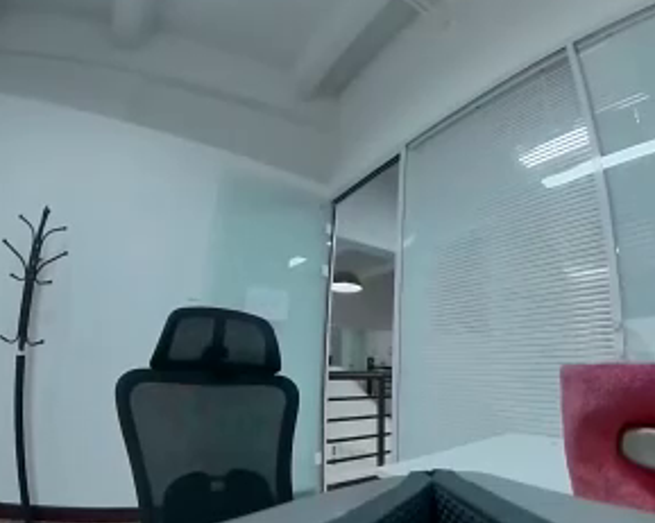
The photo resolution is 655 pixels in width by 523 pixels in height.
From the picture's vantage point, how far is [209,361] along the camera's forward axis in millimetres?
971

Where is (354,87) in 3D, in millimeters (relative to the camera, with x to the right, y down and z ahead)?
(187, -1556, 2916)

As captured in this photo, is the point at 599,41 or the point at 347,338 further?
the point at 347,338

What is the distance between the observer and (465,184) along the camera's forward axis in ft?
4.965

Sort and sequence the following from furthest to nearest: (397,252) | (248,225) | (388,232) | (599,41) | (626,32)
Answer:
(248,225), (388,232), (397,252), (599,41), (626,32)

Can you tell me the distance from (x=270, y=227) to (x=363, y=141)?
93.2 centimetres

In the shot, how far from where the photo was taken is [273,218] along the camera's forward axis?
8.432 ft

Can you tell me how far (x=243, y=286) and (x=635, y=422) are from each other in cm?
233.8

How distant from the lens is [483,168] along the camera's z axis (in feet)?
4.690

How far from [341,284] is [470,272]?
156.8cm

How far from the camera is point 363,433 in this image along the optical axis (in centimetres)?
291.3

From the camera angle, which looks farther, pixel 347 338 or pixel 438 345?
pixel 347 338

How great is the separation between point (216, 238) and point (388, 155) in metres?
1.261

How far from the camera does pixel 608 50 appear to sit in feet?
3.056

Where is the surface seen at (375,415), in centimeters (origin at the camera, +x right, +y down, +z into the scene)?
(39.3, 142.0, 294.0)

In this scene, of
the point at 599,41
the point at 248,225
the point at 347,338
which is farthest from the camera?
the point at 347,338

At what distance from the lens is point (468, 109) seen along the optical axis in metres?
1.591

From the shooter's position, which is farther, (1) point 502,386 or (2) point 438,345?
(2) point 438,345

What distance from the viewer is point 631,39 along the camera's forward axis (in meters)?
0.848

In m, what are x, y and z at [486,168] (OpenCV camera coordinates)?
(0.700, -0.440, 1.415)

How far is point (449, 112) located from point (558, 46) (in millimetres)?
654

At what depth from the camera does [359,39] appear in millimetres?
2543

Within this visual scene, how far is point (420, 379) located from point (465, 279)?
0.538 m
